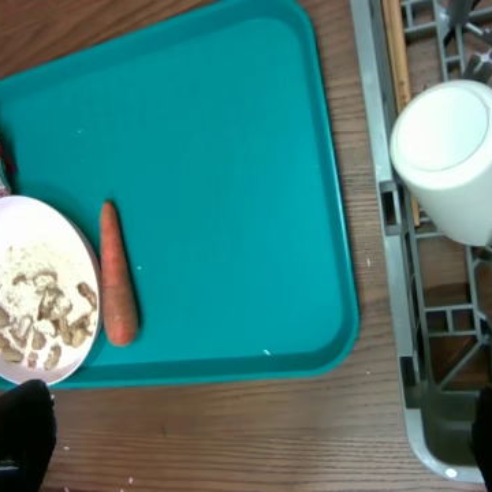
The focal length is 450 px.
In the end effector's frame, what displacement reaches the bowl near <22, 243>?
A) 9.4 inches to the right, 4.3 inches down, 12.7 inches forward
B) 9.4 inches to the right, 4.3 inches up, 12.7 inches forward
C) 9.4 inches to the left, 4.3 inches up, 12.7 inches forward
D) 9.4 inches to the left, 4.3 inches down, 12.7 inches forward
D
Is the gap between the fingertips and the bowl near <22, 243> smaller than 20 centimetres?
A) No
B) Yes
A
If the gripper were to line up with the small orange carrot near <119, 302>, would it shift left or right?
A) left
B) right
A
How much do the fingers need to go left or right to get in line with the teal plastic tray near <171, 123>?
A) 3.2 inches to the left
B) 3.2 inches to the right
A
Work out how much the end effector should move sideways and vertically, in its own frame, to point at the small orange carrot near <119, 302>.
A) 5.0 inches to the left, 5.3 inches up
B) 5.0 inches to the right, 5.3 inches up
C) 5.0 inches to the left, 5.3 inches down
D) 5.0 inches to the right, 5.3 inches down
C
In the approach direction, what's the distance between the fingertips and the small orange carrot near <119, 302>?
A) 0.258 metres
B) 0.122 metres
A
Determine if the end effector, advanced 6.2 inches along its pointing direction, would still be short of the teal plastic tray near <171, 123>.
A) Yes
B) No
A
